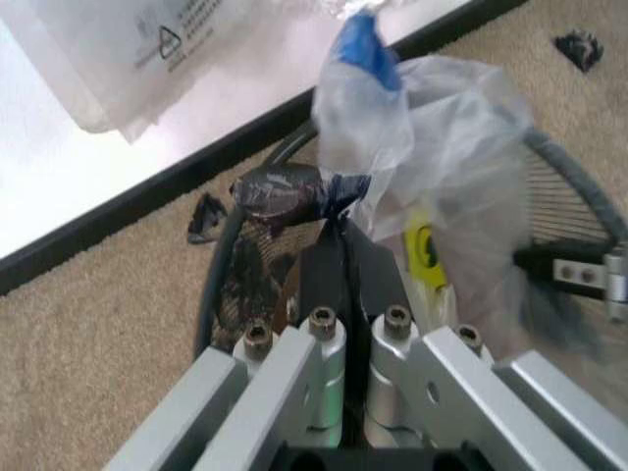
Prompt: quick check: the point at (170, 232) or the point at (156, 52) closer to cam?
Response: The point at (156, 52)

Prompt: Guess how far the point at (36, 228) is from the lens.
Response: About 39.9 centimetres

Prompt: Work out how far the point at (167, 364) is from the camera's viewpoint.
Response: About 41.7 centimetres

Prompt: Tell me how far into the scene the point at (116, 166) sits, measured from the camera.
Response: About 39.3 centimetres

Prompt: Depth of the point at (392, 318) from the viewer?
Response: About 9.1 centimetres

